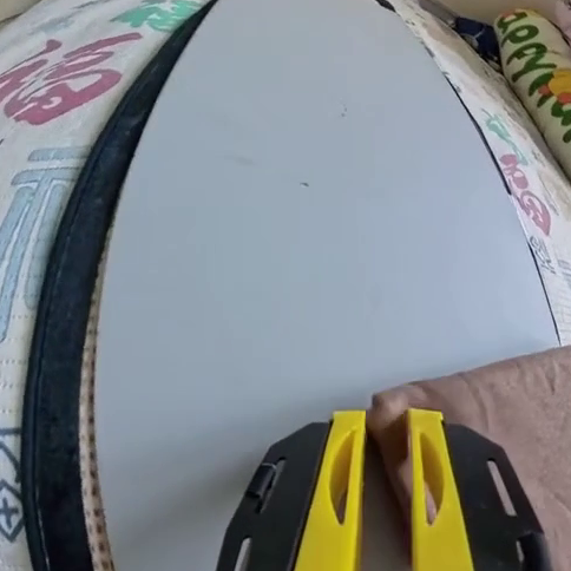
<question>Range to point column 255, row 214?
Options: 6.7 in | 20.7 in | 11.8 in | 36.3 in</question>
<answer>11.8 in</answer>
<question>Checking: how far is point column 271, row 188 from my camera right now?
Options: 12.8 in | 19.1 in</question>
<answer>12.8 in</answer>
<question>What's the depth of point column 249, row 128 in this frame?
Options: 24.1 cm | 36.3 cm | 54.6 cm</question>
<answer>36.3 cm</answer>
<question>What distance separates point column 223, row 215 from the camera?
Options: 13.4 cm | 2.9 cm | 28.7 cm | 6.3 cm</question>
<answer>28.7 cm</answer>
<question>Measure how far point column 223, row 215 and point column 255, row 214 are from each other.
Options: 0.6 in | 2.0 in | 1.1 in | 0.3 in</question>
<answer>1.1 in</answer>
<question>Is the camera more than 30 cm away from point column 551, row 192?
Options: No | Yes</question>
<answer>Yes</answer>
